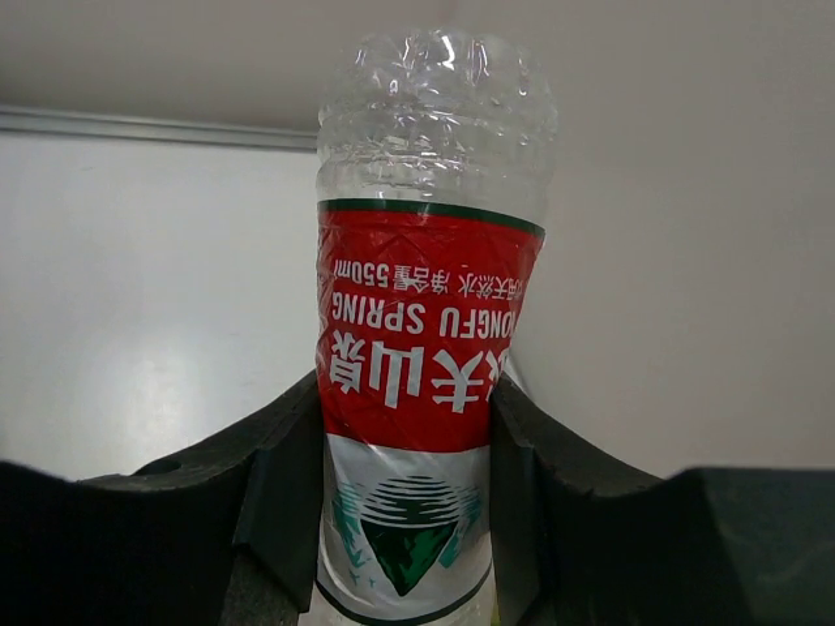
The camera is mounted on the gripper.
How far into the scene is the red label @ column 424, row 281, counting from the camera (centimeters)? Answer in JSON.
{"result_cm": 10}

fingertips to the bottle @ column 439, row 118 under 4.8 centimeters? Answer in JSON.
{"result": false}

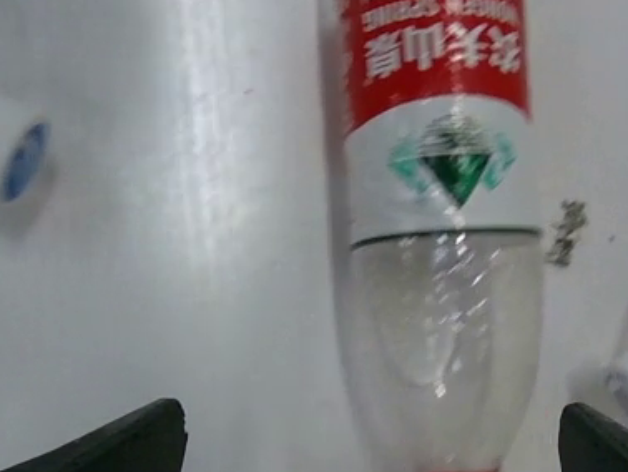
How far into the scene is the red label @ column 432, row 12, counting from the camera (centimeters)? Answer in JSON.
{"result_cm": 19}

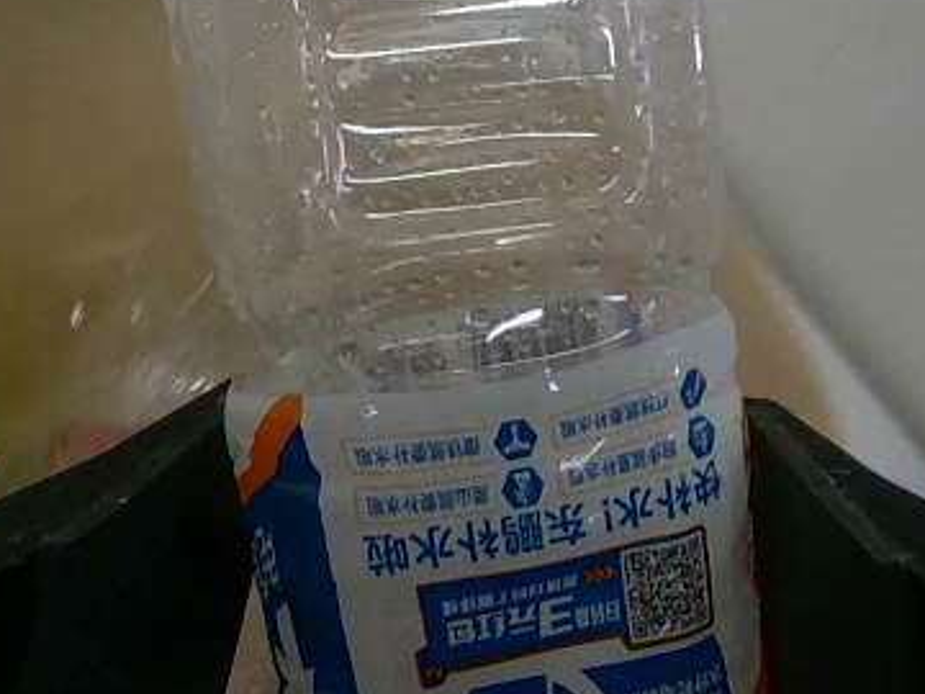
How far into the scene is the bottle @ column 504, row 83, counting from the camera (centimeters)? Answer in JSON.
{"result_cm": 14}

